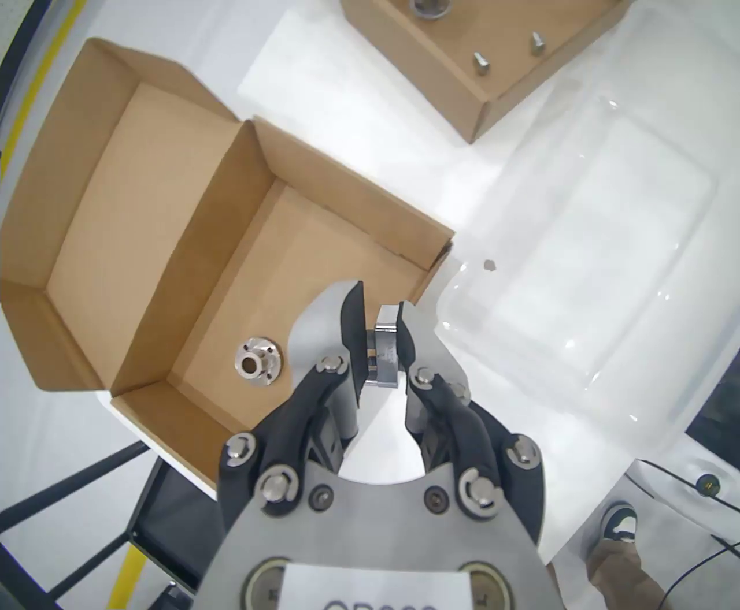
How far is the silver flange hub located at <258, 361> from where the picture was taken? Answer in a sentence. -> The picture puts the silver flange hub located at <258, 361> at a depth of 30.1 cm.
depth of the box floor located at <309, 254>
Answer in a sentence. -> The box floor located at <309, 254> lies at roughly 30.6 cm from the camera.
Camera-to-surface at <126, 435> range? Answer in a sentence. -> Looking through the camera, the surface at <126, 435> is about 88.9 cm away.
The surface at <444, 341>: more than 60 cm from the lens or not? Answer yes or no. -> No
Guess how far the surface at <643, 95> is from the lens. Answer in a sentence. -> In camera coordinates, the surface at <643, 95> has a depth of 25.1 cm.
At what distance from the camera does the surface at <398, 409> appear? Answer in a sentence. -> Relative to the camera, the surface at <398, 409> sits at a depth of 29.9 cm.
